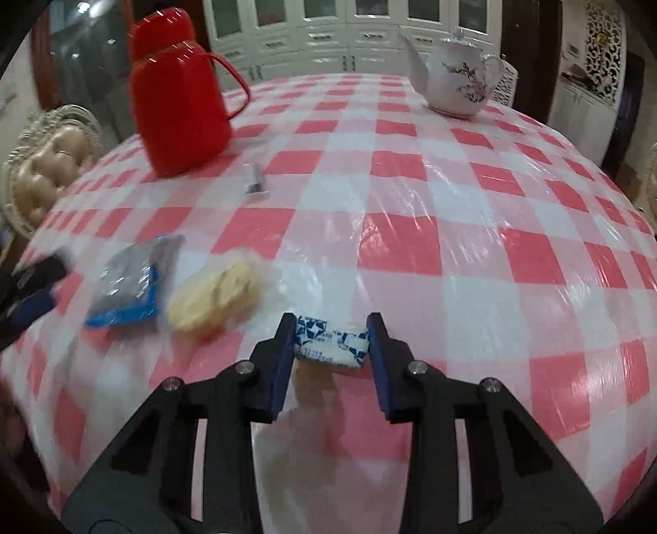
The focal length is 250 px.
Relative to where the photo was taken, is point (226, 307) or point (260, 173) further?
point (260, 173)

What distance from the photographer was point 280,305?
5.70 inches

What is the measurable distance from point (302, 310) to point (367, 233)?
0.238ft

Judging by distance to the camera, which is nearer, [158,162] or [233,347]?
[233,347]

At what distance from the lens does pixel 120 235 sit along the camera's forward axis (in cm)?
21.1

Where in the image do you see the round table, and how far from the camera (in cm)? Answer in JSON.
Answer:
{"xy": [534, 197], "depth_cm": 19.5}

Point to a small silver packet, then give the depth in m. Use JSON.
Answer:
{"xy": [253, 183], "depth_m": 0.235}

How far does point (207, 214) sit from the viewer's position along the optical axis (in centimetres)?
21.3

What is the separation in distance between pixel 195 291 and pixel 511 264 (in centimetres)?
21.1

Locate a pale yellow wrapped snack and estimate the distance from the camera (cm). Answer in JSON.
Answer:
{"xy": [216, 298], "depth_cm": 13.2}

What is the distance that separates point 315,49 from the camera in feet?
4.73

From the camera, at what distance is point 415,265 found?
0.16 metres

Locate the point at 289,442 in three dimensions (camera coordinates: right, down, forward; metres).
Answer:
(-0.020, 0.087, 0.094)

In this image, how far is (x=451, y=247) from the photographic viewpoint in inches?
6.41

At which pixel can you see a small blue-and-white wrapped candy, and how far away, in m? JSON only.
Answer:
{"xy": [331, 343], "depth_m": 0.101}

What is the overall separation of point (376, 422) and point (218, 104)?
36.7cm

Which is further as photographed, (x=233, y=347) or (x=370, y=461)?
(x=233, y=347)

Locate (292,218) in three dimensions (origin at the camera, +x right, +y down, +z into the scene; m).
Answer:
(-0.031, -0.030, 0.196)

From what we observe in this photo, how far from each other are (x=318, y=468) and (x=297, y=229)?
0.16 m

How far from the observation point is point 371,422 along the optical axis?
0.322 ft

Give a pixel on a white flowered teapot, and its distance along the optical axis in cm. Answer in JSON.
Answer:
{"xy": [456, 82], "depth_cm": 28.4}

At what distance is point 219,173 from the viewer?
10.34 inches
